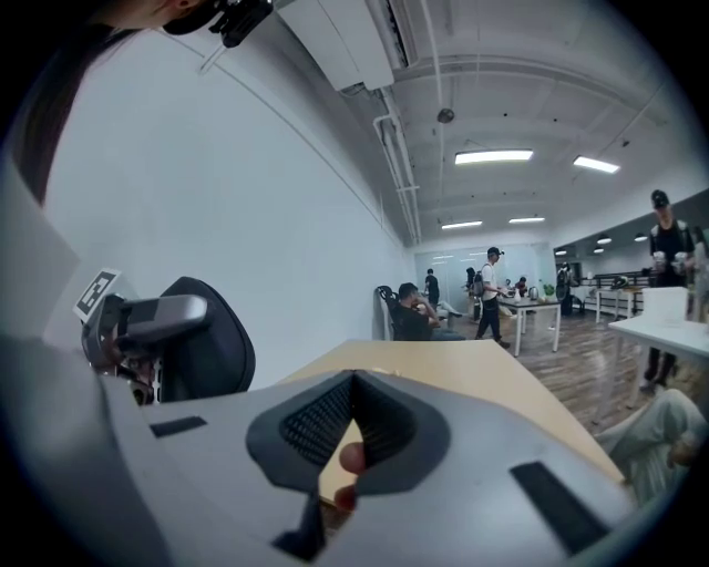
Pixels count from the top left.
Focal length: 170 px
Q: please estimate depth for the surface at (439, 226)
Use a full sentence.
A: Looking through the camera, the surface at (439, 226) is about 4.43 m away.
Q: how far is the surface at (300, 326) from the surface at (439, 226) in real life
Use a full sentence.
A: The segment joining the surface at (439, 226) and the surface at (300, 326) has a length of 4.91 m.
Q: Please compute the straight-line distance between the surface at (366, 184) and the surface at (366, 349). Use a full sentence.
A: Taking depth into account, the surface at (366, 184) and the surface at (366, 349) are 2.00 m apart.
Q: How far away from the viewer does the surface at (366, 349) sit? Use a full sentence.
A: The estimated depth of the surface at (366, 349) from the camera is 0.98 m.
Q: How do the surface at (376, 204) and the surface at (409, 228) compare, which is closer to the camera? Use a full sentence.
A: The nearer to the camera, of the surface at (376, 204) and the surface at (409, 228), is the surface at (376, 204).
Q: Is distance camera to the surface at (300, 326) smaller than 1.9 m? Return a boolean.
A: True
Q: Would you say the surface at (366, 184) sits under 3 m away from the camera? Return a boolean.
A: True
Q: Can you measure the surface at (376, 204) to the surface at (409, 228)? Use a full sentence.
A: Going straight from the surface at (376, 204) to the surface at (409, 228) covers 1.89 m.
